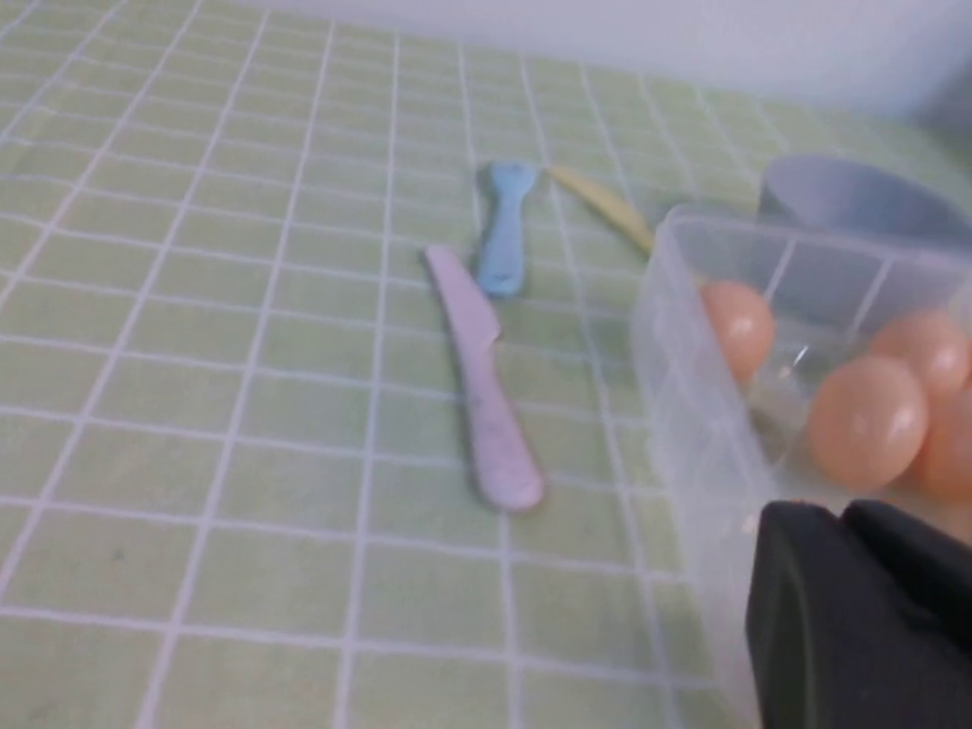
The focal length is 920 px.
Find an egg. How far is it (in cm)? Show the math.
Pixel: (869, 409)
Edges: (834, 481), (901, 362)
Span in the image = √((901 - 834)² + (481 - 362)²) = 137 px
True span ≈ 5.3 cm
Depth = focal length · true span / span in the image = 920 · 5.3 / 137 = 35.6 cm
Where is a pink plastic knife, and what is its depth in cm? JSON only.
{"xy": [511, 482], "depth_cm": 32.1}
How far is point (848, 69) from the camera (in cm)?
75.6
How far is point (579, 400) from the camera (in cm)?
38.2
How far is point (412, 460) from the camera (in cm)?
33.2
